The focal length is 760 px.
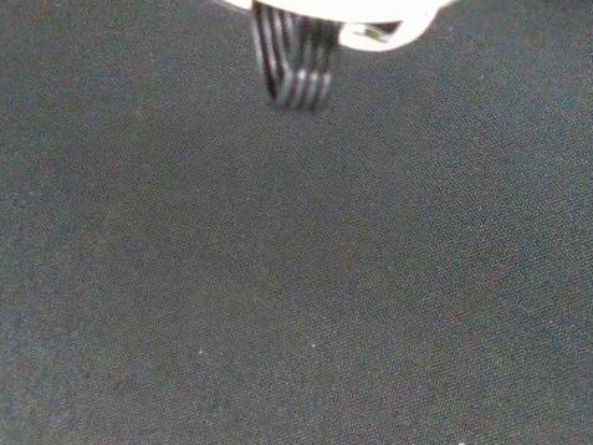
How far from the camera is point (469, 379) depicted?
0.197 meters

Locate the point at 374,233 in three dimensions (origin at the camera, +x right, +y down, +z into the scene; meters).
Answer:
(0.021, 0.003, 0.203)

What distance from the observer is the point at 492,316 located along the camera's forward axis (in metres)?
0.199

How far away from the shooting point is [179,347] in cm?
20.2

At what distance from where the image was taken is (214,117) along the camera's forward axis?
0.690 feet

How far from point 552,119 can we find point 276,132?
7.3 cm

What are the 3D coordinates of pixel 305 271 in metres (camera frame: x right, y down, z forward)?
(0.002, 0.013, 0.203)

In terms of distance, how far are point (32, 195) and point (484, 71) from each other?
0.418 feet

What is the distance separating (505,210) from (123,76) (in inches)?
4.34

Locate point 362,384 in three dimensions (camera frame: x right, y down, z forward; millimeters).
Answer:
(17, 43, 198)

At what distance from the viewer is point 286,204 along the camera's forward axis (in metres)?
0.206

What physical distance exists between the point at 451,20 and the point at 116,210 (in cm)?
10.5

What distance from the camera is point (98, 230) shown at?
0.208 m

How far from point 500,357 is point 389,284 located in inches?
1.33

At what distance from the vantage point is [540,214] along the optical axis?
0.202 meters

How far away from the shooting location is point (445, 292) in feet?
0.657

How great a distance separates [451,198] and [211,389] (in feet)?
0.268

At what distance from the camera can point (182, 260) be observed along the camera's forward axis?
0.205 metres
